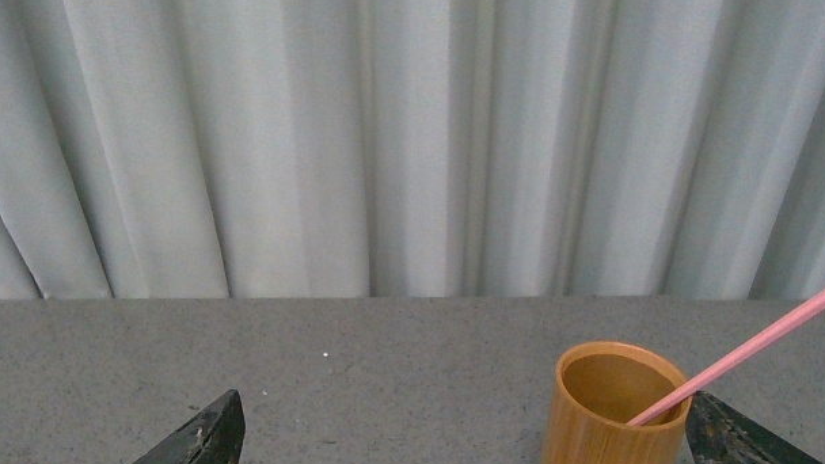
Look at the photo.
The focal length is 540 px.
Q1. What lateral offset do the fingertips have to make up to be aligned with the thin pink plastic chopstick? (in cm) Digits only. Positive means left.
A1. -18.3

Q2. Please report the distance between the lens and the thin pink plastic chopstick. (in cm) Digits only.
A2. 28.7

